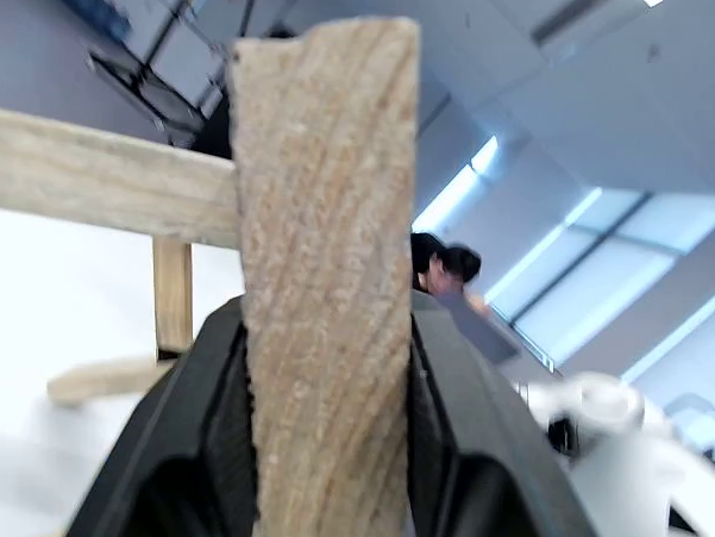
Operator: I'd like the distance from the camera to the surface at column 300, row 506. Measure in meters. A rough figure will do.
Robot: 0.06
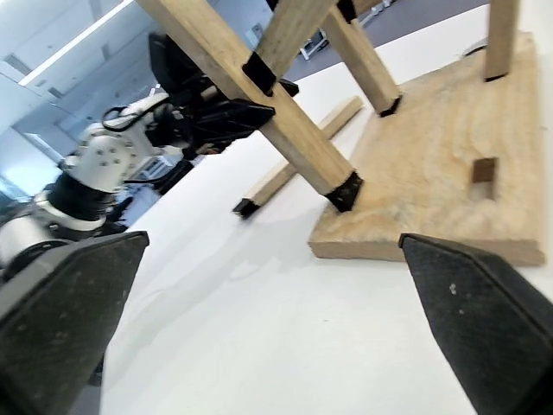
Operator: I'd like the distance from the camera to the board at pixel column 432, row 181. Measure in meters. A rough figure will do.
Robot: 0.18
